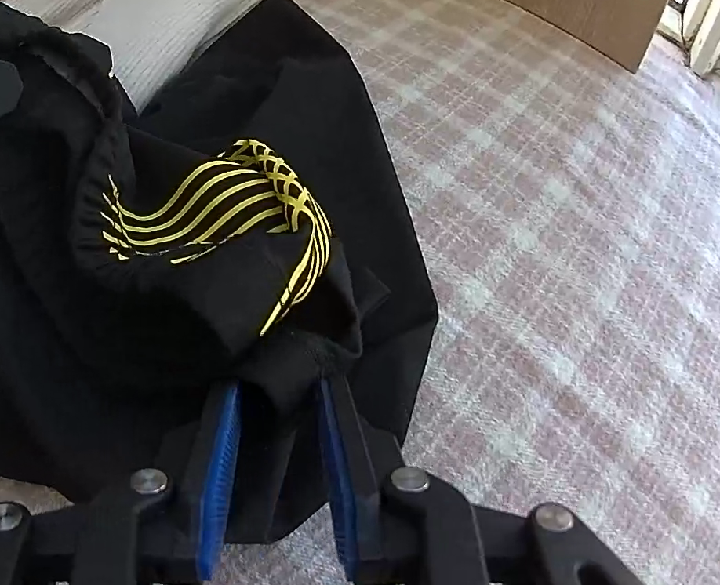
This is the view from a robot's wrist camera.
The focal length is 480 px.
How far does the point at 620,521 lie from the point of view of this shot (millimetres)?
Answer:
156mm, roughly.
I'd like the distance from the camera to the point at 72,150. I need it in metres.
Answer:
The depth is 0.111m.
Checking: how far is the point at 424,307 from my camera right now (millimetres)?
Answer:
Approximately 187mm.
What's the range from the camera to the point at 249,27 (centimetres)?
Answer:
Maybe 23.5cm.
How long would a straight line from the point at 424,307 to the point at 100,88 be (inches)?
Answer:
That's roughly 5.4in.
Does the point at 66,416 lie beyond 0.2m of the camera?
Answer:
No.
